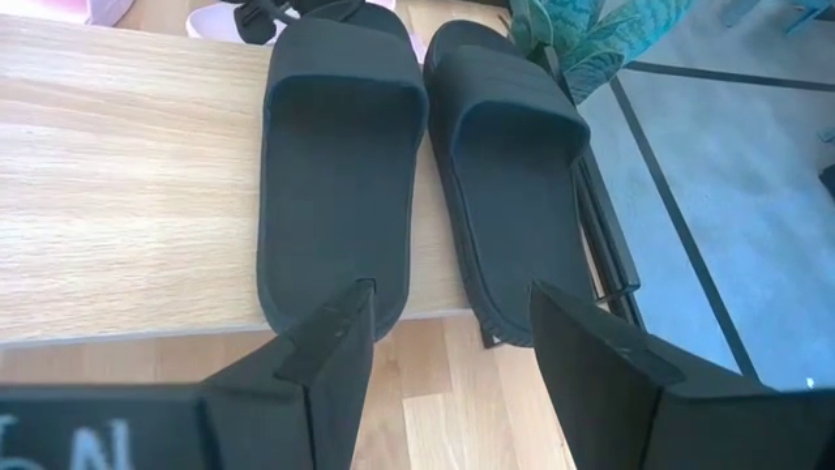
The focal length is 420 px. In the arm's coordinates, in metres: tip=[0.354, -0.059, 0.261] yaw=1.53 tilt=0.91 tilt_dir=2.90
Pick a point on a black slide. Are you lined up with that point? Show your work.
Black slide: pixel (509, 129)
Spot straight below the gripper: (375, 387)
Gap right in the image ≈ 0.065 m
Gap up in the image ≈ 0.145 m
Image right, in the arm's axes = (cos(yaw), sin(yaw)) = (cos(1.53), sin(1.53)) = (0.041, 0.999)
Image up, in the arm's axes = (-sin(yaw), cos(yaw)) = (-0.999, 0.041)
Move = gap right × image right + gap up × image up = 0.065 × (0.041, 0.999) + 0.145 × (-0.999, 0.041) = (-0.142, 0.071) m
Target = tip + move = (0.354, -0.059) + (-0.142, 0.071) = (0.212, 0.012) m
Distance to move = √((-0.142)² + 0.071²) = 0.159 m
Lined up (within 0.02 m)? 0.159 ≥ 0.02, so no
